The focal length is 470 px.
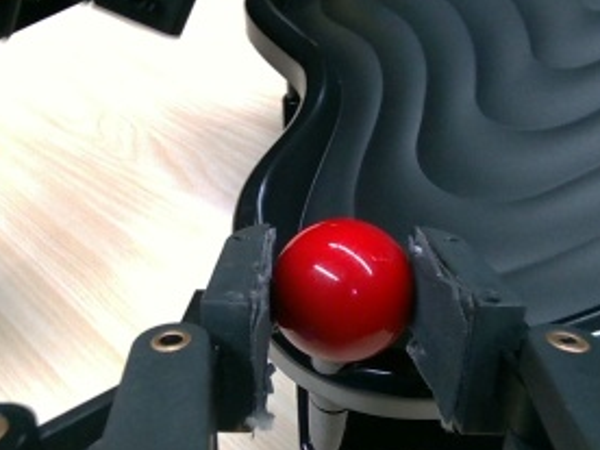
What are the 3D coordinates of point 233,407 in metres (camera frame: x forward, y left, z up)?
(0.076, 0.011, -0.030)

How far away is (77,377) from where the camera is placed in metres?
0.238

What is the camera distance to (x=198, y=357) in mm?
67

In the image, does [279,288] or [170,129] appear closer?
[279,288]

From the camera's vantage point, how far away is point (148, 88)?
15.62 inches

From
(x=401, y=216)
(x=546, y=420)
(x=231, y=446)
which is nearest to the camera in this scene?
(x=546, y=420)

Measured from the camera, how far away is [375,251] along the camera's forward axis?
0.095 m

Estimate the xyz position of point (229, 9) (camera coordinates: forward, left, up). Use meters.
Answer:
(0.481, 0.071, 0.217)

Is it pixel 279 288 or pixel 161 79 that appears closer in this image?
pixel 279 288

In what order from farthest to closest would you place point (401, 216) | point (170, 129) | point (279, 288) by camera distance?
point (170, 129)
point (401, 216)
point (279, 288)

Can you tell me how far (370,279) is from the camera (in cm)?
9.2

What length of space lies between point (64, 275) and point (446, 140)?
0.228m

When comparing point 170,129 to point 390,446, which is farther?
point 170,129

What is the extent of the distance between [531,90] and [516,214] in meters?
0.054

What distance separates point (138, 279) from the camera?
27.5 cm

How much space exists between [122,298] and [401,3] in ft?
0.693

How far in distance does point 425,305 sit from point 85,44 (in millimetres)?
456

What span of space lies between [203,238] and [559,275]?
219 mm

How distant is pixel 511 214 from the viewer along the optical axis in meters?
0.138

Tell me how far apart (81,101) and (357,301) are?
1.222 ft

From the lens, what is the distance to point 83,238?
296mm

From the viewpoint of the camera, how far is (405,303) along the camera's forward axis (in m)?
0.096

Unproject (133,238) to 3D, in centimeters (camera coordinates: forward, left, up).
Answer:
(29.5, 10.4, -0.8)
